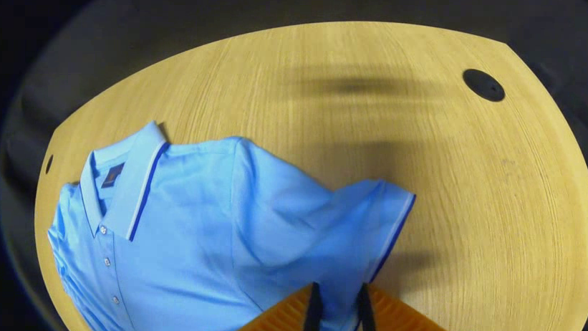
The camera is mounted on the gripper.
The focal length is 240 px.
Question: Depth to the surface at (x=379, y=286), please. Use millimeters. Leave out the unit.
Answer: 109

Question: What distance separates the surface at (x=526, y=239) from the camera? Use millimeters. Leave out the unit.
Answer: 89

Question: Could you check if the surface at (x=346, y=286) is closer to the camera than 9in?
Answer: Yes.

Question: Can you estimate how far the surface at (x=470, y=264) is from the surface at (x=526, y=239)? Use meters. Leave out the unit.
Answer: 0.057

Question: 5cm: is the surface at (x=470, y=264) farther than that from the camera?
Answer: Yes.

